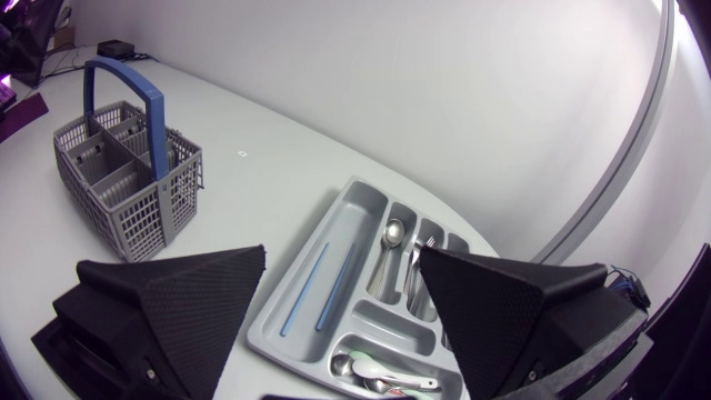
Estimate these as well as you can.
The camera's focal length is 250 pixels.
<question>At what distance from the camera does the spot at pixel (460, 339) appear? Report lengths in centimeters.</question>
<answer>The camera is 7.1 cm from the spot at pixel (460, 339).</answer>
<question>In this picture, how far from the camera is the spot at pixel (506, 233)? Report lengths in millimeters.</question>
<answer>Maybe 735 mm.</answer>
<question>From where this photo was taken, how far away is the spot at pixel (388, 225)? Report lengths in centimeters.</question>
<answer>Depth: 46.6 cm.</answer>
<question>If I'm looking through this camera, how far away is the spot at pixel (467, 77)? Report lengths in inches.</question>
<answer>Looks like 22.1 in.</answer>
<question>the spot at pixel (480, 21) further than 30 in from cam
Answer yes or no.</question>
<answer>no</answer>
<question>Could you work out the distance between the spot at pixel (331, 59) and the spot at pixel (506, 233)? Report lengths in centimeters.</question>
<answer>approx 78.9 cm</answer>
